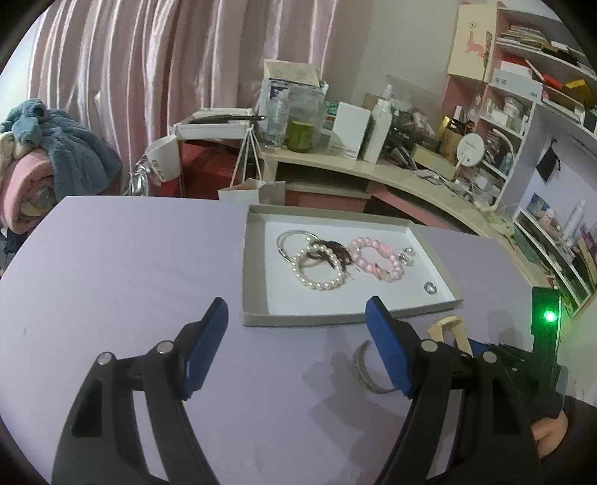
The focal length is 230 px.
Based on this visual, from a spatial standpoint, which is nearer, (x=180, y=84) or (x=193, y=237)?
(x=193, y=237)

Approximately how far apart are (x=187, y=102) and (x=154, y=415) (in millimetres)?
1036

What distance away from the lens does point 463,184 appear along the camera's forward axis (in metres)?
0.792

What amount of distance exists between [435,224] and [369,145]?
0.356m

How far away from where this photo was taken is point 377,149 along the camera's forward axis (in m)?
0.732

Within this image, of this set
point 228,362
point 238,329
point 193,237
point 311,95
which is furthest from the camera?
point 311,95

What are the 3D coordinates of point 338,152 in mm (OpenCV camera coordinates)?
(140, -310, 731)

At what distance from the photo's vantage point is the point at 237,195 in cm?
58.9

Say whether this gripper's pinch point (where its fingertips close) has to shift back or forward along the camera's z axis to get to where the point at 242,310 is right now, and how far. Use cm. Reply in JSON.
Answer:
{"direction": "forward", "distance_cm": 6.8}

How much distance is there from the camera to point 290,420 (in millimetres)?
150

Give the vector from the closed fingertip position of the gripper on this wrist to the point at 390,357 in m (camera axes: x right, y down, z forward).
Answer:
(0.038, 0.011, -0.052)

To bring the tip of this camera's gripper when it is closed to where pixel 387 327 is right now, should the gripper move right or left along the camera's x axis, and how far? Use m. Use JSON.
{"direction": "right", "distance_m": 0.038}

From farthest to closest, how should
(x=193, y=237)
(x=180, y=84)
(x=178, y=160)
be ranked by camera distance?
(x=180, y=84), (x=178, y=160), (x=193, y=237)

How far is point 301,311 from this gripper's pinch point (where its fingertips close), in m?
0.117

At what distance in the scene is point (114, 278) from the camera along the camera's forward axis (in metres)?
0.215

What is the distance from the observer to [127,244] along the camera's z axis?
0.260 m

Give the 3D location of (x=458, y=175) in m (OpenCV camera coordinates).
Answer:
(0.733, -0.311, 0.826)

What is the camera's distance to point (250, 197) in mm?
591

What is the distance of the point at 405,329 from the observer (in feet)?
0.272

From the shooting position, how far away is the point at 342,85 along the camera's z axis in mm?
834

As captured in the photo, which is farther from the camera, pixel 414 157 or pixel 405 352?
pixel 414 157

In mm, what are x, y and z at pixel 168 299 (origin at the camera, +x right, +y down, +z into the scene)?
(-142, 61, 217)

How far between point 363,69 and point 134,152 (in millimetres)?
1101

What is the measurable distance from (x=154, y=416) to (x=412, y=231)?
17.13 inches

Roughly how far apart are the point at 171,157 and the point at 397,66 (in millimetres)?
1050

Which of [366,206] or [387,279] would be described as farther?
[366,206]

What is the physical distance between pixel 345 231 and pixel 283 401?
27.6 cm
